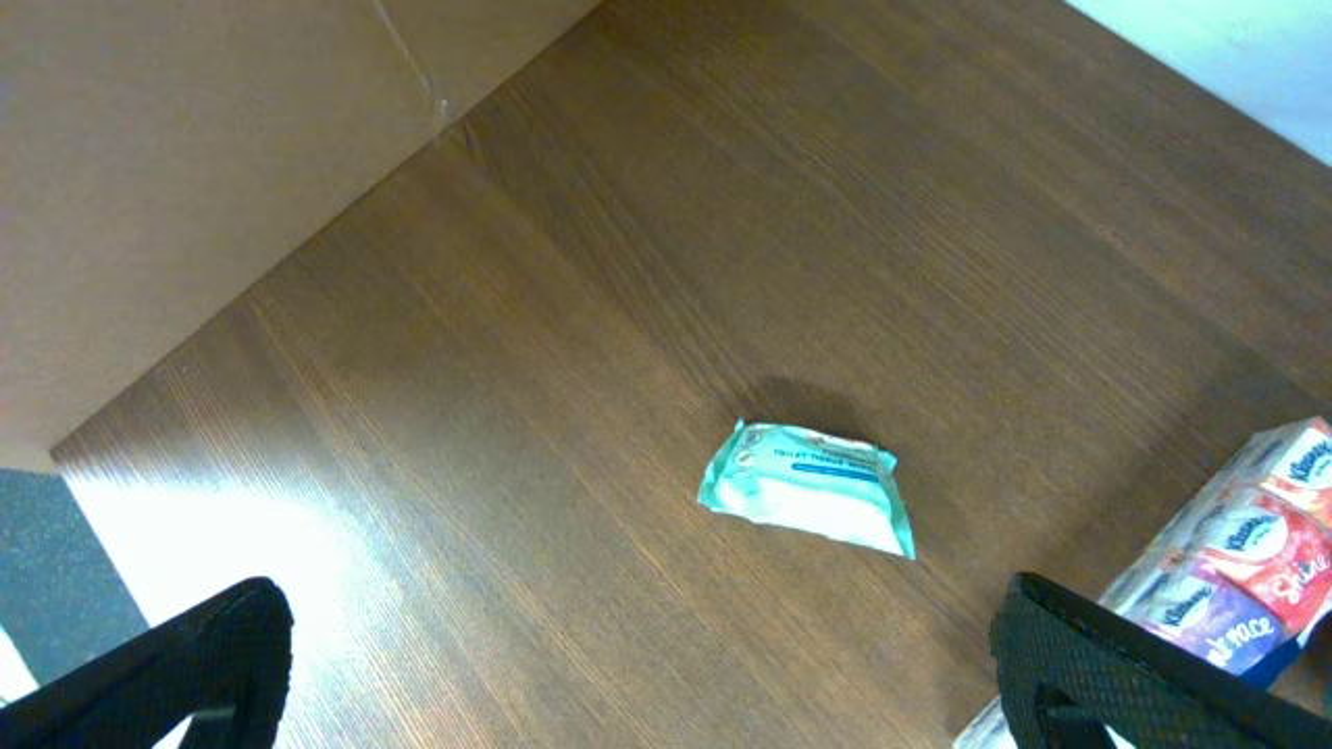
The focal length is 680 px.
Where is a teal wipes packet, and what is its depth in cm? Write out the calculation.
Position in the image: (802, 479)
Endpoints: (713, 460), (901, 503)
Span in pixels = sqrt((901 - 713)^2 + (503 - 460)^2) = 193 px
Real span: about 11.2 cm
Distance from the camera = focal length * real span / span in pixels = 680 * 11.2 / 193 = 39.5 cm
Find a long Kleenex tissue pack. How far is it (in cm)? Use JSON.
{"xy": [1222, 589], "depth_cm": 34.1}
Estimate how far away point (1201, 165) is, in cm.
47.2
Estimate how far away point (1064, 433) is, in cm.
42.9
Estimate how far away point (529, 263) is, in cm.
50.3
